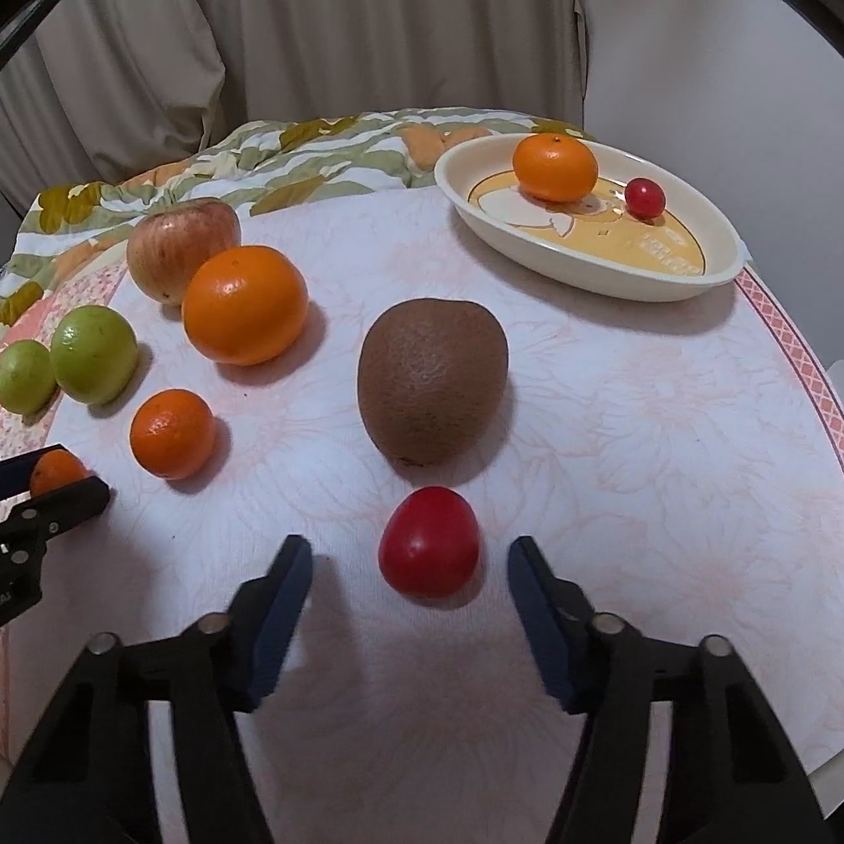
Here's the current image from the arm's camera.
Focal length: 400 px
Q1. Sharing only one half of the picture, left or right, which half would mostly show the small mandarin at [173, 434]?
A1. left

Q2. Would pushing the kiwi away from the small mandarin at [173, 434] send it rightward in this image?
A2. yes

